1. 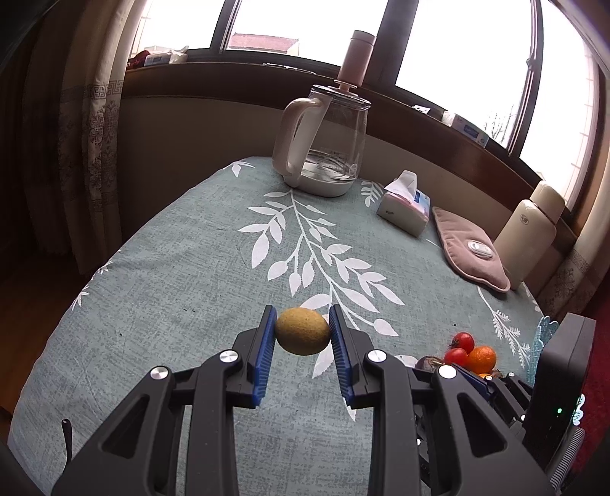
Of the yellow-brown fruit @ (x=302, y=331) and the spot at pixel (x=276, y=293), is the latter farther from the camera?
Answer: Yes
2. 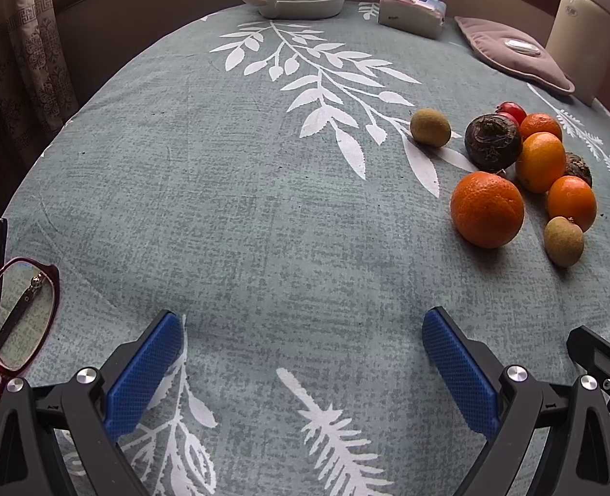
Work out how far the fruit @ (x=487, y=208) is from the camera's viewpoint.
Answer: The camera is 0.115 m from the fruit @ (x=487, y=208).
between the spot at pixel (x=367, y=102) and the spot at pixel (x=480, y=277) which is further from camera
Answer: Looks like the spot at pixel (x=367, y=102).
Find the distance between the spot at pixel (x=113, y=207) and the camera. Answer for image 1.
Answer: Somewhere near 0.645 m.
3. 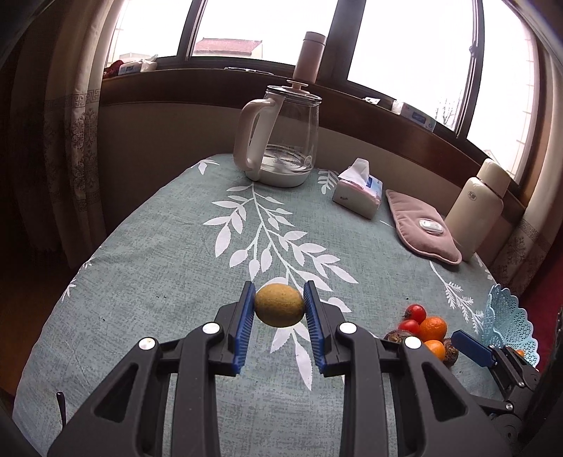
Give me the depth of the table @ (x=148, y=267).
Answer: Depth: 0.197 m.
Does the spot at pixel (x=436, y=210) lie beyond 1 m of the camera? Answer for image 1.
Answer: No
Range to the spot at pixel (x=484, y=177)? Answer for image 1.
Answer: Depth: 0.502 m.
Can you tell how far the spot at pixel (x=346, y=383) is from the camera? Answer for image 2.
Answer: Approximately 0.102 m.
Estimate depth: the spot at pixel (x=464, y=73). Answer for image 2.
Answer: Close to 0.250 m.
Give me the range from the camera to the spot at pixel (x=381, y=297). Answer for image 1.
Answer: Looks like 0.253 m.
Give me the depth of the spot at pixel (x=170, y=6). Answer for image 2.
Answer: 0.470 m.
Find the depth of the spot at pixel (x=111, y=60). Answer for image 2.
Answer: 0.567 m or so.
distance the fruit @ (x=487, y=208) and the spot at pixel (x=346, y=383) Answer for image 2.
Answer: Straight line: 0.095 m.
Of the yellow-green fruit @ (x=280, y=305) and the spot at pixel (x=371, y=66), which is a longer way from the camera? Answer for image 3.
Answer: The spot at pixel (x=371, y=66), it's more distant.
